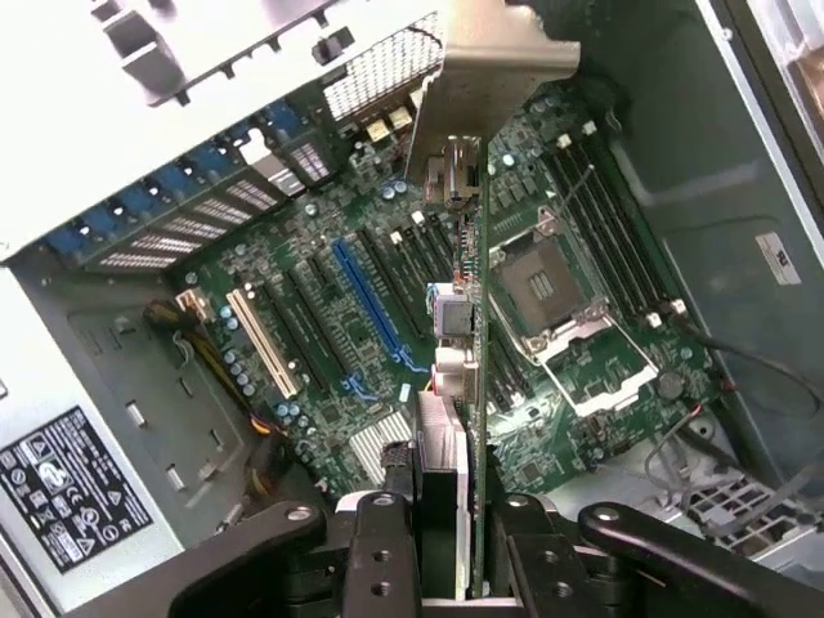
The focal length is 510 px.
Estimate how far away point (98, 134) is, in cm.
37.7
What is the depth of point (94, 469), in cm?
23.0
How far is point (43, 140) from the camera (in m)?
0.375
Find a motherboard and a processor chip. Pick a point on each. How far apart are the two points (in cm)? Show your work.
Motherboard: at (313, 296), depth ≈ 37.1 cm
Processor chip: at (536, 277), depth ≈ 37.4 cm
Offset across the image ≈ 16.4 cm
Depth offset = 37.4 - 37.1 = 0.3 cm
Straight-line distance = sqrt(offset across the image^2 + depth offset^2) = sqrt(16.4^2 + 0.3^2) = 16.4 cm
